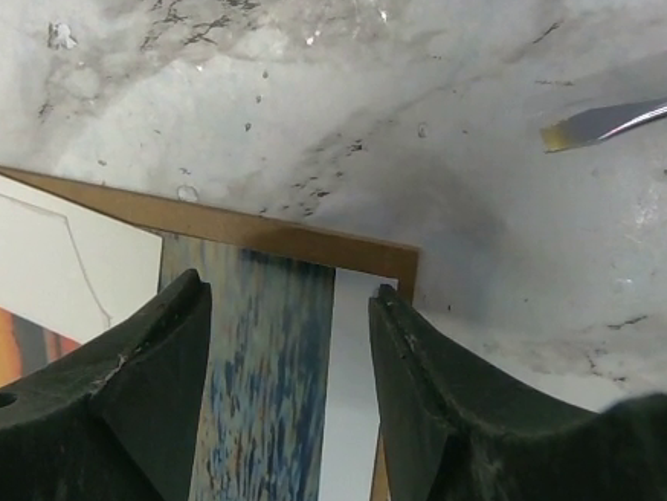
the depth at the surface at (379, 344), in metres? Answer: About 0.128 m.
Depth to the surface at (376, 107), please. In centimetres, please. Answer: About 13.5 cm.
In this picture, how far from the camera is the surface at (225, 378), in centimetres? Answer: About 18.2 cm.
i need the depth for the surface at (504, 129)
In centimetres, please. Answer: About 12.9 cm.
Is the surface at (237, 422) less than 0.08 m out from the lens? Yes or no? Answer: No.
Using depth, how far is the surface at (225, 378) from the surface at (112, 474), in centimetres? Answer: About 9.8 cm.
